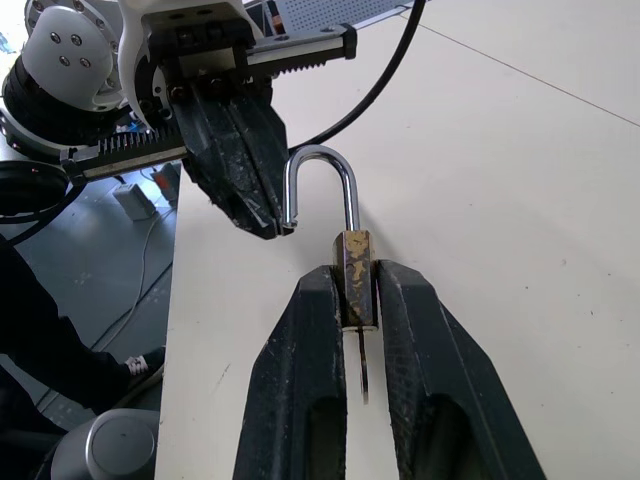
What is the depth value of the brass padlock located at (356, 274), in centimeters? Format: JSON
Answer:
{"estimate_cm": 9.1}
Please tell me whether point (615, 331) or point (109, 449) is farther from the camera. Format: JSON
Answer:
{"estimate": "point (109, 449)"}
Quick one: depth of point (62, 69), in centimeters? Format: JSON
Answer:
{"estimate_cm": 20.2}
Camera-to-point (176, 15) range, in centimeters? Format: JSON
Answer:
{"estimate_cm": 13.5}
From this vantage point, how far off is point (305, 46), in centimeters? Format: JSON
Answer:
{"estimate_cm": 14.2}
